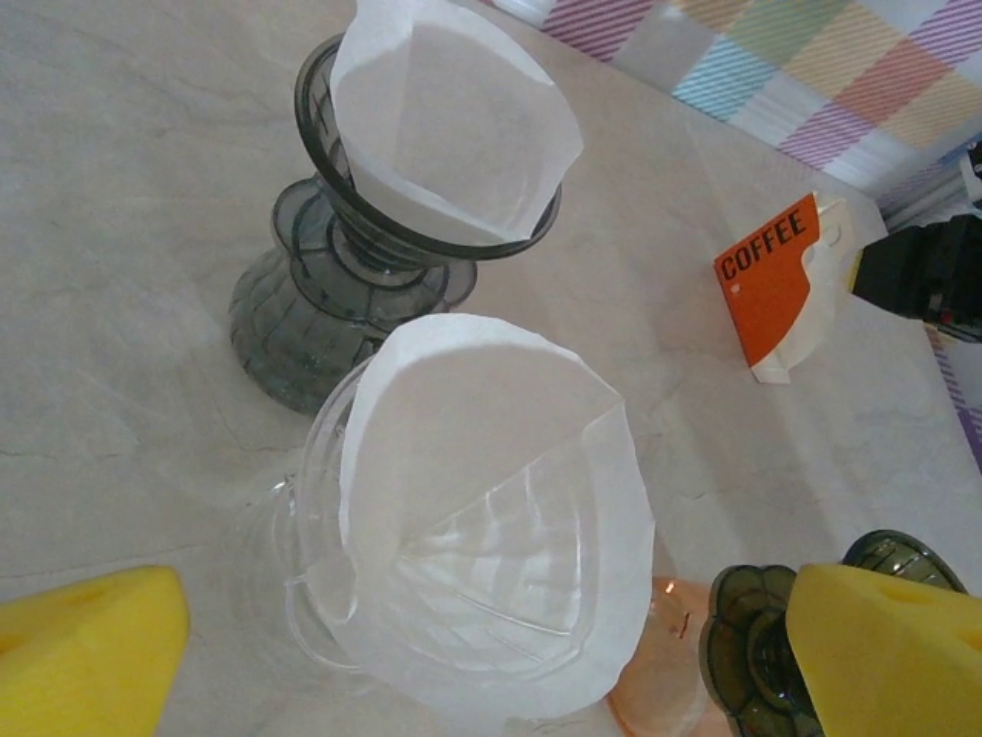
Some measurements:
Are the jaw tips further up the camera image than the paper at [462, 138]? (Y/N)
N.
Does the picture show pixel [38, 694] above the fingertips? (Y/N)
N.
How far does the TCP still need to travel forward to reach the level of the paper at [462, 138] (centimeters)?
About 19.7 centimeters.
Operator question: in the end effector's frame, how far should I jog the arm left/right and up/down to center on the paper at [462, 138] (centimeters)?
Left 0.8 centimeters, up 4.9 centimeters.
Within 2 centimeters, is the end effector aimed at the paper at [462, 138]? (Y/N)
N.
